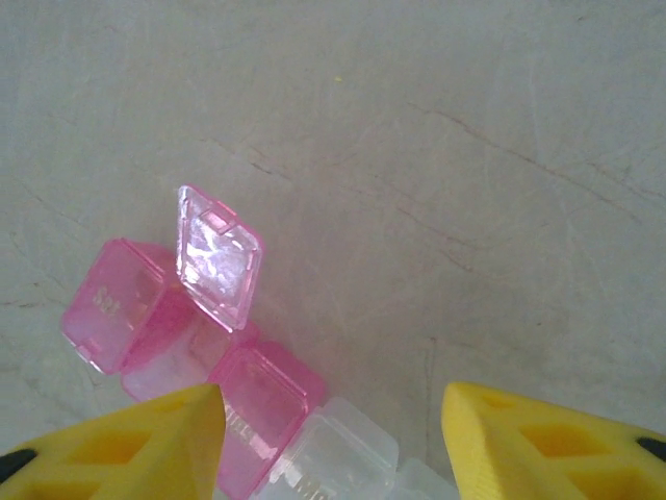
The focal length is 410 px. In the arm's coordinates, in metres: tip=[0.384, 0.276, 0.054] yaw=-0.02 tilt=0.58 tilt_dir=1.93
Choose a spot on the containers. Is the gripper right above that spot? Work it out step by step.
Containers: pixel (259, 401)
Spot straight below the gripper: (362, 369)
Offset right in the image ≈ -0.026 m
Offset up in the image ≈ -0.007 m
Image right, in the arm's axes = (cos(yaw), sin(yaw)) = (cos(-0.02), sin(-0.02)) = (1.000, -0.020)
Image up, in the arm's axes = (-sin(yaw), cos(yaw)) = (0.020, 1.000)
Move = offset right * image right + offset up * image up = -0.026 * (1.000, -0.020) + (-0.007) * (0.020, 1.000) = (-0.026, -0.006) m
Goal = tip + move = (0.384, 0.276) + (-0.026, -0.006) = (0.358, 0.270) m
Length of the move = sqrt((-0.026)^2 + (-0.006)^2) = 0.027 m
Lined up (within 0.02 m)? 0.027 >= 0.02, so no
